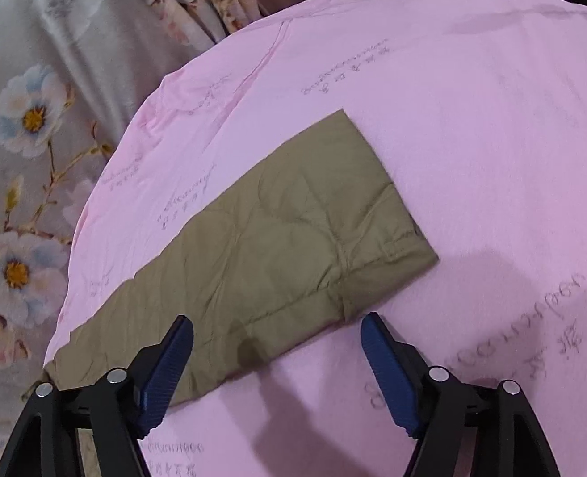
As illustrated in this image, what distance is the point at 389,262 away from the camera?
0.119 meters

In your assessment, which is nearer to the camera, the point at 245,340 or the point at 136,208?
the point at 245,340

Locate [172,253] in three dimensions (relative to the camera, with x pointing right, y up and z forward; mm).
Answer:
(-105, -13, 225)

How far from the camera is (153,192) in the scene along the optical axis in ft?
1.163

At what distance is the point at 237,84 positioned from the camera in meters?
0.342

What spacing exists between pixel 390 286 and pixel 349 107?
0.473 feet

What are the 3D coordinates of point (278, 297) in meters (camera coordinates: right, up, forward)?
(-0.008, -0.031, 0.144)

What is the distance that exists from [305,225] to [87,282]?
44.2 centimetres

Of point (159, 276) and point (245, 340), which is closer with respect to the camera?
point (245, 340)

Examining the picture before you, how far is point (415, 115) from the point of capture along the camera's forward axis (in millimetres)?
154

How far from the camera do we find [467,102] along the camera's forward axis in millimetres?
135

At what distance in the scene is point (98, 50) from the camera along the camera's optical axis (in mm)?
327

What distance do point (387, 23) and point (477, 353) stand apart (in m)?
0.316

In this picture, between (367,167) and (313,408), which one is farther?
(367,167)

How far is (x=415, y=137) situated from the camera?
14.8cm

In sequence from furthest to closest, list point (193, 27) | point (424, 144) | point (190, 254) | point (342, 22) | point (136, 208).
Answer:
1. point (193, 27)
2. point (136, 208)
3. point (342, 22)
4. point (190, 254)
5. point (424, 144)

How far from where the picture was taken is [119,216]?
39.0 centimetres

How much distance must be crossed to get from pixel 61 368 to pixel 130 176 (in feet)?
1.187

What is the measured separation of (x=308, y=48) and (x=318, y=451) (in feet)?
1.229

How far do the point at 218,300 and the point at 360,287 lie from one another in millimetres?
92

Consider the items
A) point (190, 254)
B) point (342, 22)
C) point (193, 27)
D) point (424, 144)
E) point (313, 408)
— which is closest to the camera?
point (313, 408)

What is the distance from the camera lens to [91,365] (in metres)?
0.230

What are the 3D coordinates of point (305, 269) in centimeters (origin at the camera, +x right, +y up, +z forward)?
(0.6, -1.6, 14.2)
